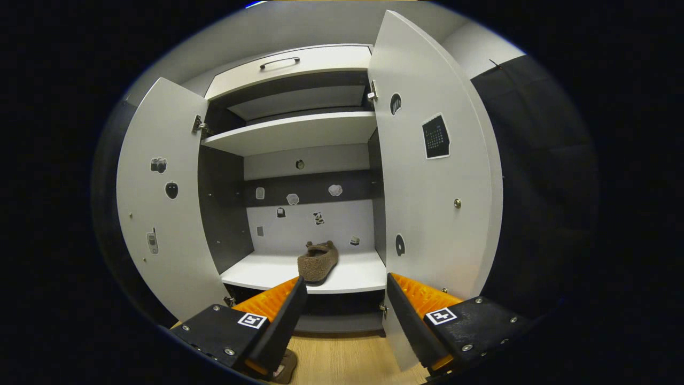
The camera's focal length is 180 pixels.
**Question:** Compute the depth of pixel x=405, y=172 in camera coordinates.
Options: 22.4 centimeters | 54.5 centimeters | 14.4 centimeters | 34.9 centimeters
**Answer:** 22.4 centimeters

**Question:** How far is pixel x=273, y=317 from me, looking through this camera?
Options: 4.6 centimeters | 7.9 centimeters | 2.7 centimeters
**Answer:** 7.9 centimeters

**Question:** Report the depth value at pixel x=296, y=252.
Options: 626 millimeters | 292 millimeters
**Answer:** 626 millimeters

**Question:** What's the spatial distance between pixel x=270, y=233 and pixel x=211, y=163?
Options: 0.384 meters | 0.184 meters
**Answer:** 0.384 meters

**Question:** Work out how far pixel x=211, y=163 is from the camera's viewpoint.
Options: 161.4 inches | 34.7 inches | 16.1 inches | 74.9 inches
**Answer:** 16.1 inches

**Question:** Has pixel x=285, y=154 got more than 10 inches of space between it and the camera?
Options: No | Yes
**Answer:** Yes

